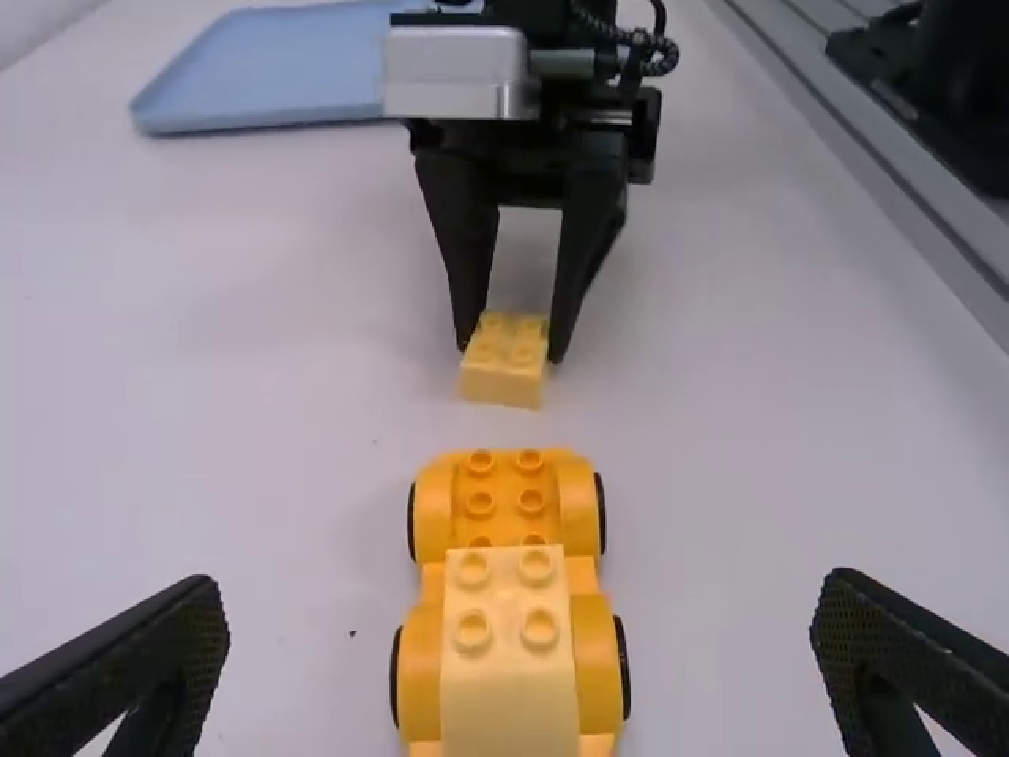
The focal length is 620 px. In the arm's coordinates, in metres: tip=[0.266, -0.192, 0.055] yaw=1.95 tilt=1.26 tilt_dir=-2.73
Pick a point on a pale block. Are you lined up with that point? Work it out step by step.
Pale block: at (508, 653)
Where the gripper would land, going straight down: (548, 736)
Gap right in the image ~ -0.009 m
Gap up in the image ~ 0.016 m
Image right, in the arm's axes = (cos(yaw), sin(yaw)) = (cos(1.95), sin(1.95)) = (-0.370, 0.929)
Image up, in the arm's axes = (-sin(yaw), cos(yaw)) = (-0.929, -0.370)
Move = gap right * image right + gap up * image up = -0.009 * (-0.370, 0.929) + 0.016 * (-0.929, -0.370) = (-0.012, -0.014) m
Goal = tip + move = (0.266, -0.192) + (-0.012, -0.014) = (0.254, -0.206) m
Length of the move = sqrt((-0.012)**2 + (-0.014)**2) = 0.018 m
Lined up (within 0.02 m)? 0.018 < 0.02, so yes
